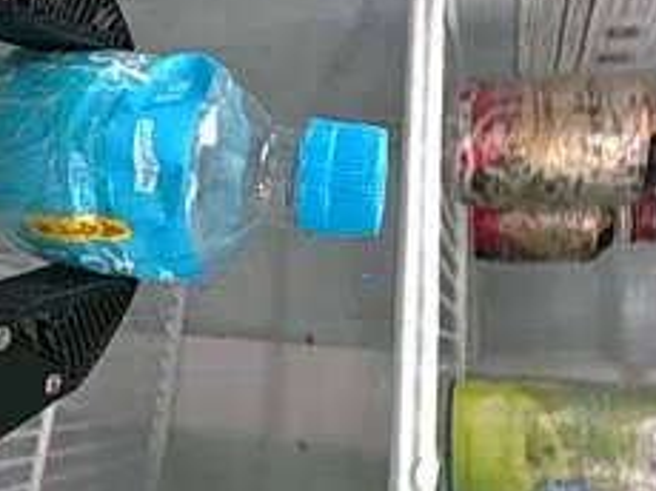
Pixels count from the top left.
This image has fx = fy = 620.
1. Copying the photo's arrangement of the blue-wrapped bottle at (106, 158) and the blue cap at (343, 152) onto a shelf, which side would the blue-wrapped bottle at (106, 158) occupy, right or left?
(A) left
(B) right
A
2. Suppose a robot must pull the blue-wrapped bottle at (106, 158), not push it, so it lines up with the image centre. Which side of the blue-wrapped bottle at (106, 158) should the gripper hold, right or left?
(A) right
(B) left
A
